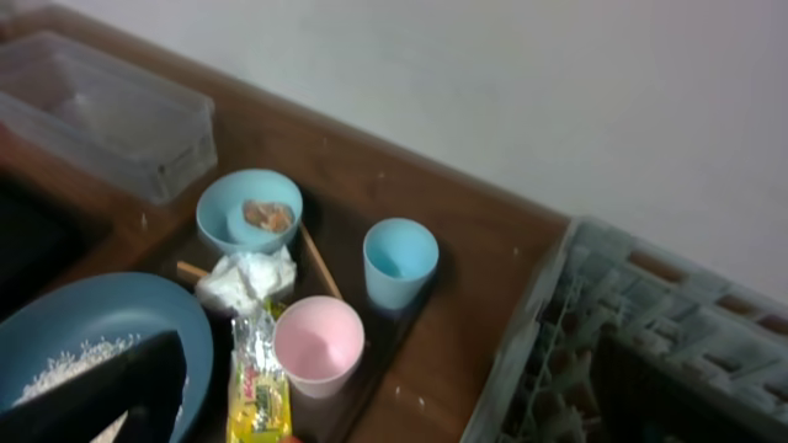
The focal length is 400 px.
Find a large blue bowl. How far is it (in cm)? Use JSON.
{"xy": [261, 185], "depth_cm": 50.7}
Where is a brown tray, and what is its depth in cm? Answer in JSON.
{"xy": [324, 417], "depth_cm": 37.5}
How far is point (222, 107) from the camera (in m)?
0.66
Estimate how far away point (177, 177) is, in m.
0.51
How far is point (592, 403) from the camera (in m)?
0.40
